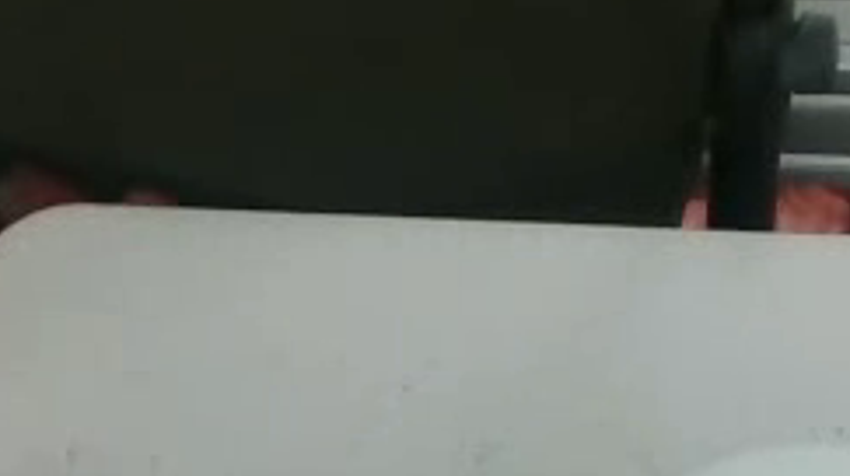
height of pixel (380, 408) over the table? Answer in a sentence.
It's 0 mm up.
